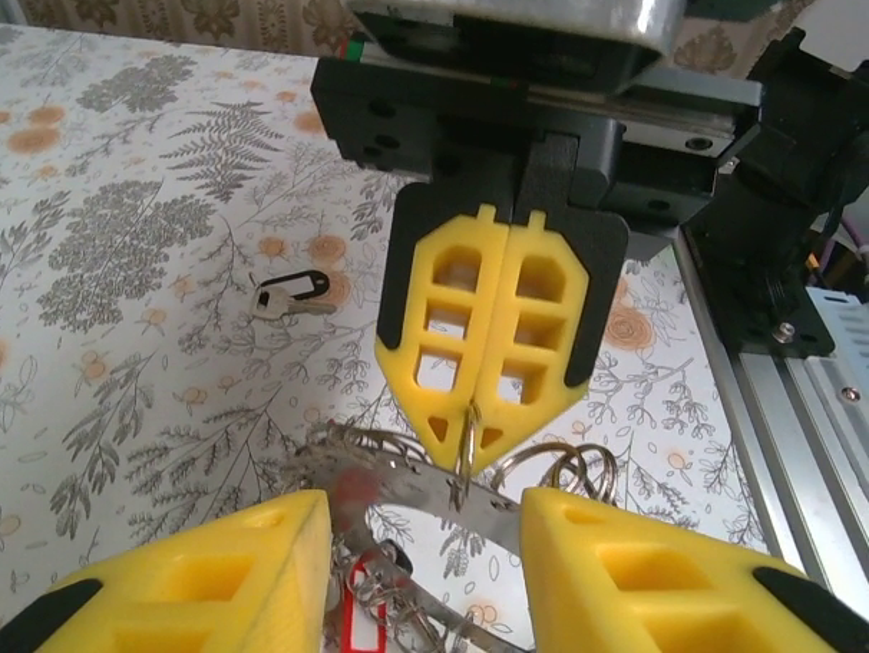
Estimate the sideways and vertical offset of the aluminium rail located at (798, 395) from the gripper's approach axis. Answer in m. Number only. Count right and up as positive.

(0.235, -0.126)

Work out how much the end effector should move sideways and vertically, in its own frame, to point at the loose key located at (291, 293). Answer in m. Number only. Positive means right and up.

(-0.084, -0.080)

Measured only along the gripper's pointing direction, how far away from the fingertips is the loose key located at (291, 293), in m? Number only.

0.267

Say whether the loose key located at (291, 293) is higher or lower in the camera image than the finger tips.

higher

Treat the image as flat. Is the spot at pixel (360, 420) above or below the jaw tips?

above

